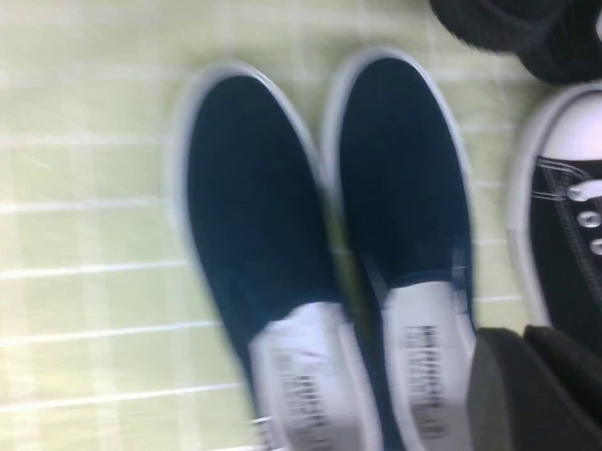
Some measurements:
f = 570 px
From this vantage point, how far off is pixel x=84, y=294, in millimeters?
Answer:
351
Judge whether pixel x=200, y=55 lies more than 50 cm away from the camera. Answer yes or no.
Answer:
no
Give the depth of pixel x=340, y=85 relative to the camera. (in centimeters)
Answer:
38.4
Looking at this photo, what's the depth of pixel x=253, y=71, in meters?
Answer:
0.374
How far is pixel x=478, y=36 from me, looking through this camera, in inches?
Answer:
12.7
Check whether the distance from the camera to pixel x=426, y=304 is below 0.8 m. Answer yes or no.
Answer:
yes
